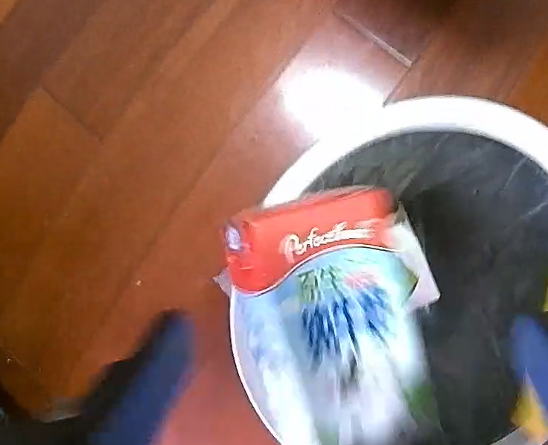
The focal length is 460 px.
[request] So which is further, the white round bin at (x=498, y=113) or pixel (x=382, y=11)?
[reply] Pixel (x=382, y=11)
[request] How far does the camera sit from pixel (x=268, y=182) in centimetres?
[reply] 52.1 centimeters
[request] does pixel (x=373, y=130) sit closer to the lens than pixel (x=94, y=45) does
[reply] Yep
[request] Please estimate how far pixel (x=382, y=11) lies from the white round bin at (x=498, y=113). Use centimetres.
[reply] 33.5 centimeters
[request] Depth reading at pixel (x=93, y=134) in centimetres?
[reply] 51.7 centimeters
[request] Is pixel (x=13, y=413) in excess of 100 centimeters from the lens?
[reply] Nope
